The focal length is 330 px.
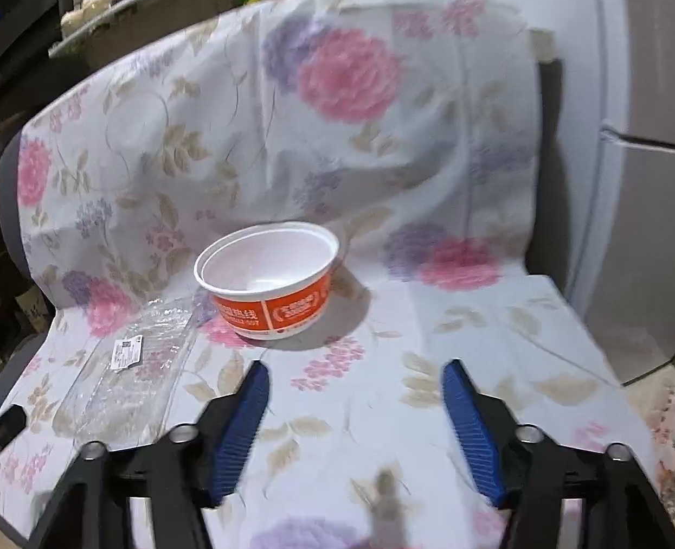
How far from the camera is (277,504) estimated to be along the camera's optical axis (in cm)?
18.1

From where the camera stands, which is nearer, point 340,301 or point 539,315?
point 539,315

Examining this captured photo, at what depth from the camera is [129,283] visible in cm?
40.0

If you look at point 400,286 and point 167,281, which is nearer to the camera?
point 400,286

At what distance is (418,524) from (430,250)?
0.293 metres

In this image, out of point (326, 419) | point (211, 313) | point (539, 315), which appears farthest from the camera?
point (211, 313)

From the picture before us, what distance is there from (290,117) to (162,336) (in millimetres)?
286

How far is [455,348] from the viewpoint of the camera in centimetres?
27.5

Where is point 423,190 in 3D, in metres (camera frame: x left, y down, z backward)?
(-0.091, -0.091, -0.343)

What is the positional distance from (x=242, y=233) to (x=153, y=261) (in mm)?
137

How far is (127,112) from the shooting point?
30.6cm

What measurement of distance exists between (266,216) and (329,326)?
0.143 metres

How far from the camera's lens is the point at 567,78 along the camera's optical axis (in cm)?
33.2

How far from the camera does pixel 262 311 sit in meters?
0.282

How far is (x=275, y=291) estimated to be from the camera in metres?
0.272

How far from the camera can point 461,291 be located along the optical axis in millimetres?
341

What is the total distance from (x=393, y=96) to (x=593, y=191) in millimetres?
308

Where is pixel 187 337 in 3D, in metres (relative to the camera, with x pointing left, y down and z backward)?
(0.168, 0.069, -0.343)

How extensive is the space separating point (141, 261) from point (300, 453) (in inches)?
12.69

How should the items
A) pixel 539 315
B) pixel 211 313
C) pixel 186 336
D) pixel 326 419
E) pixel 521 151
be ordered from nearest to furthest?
1. pixel 326 419
2. pixel 539 315
3. pixel 521 151
4. pixel 186 336
5. pixel 211 313

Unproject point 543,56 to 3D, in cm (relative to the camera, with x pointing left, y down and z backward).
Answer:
(-28.1, -30.9, -32.5)

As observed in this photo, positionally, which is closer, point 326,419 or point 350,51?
point 326,419

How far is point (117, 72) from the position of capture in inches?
11.69
